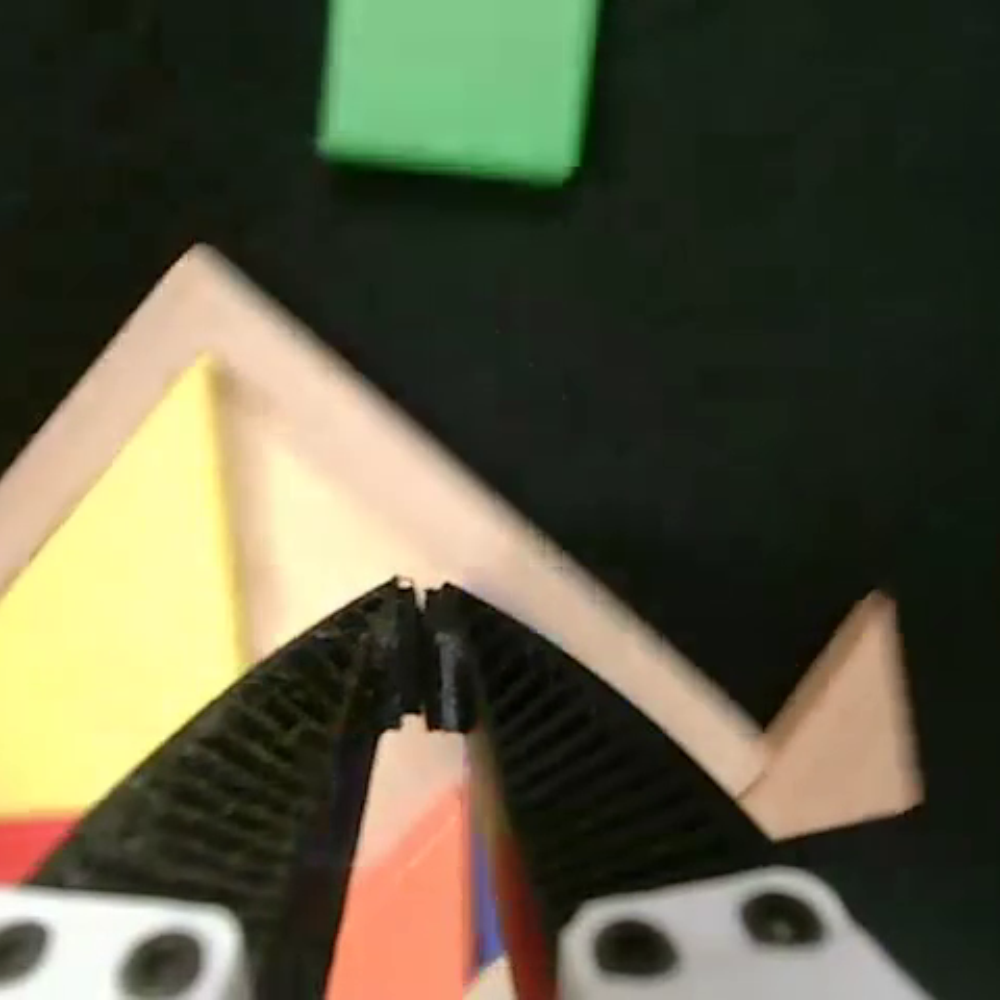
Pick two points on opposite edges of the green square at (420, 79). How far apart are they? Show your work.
Actual span ≈ 3.8 cm
Edges: (323, 70), (590, 96)
Span in the image = √((590 − 323)² + (96 − 70)²) = 268 px
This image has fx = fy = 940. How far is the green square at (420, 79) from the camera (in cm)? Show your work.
Depth = focal length × actual span ÷ span in the image = 940 × 3.8 ÷ 268 = 13.3 cm
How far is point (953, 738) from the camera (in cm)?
16.2
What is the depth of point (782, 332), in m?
0.15
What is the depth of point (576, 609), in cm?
15.3
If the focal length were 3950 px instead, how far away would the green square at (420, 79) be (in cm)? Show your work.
Depth = focal length × actual span ÷ span in the image = 3950 × 3.8 ÷ 268 = 56.0 cm
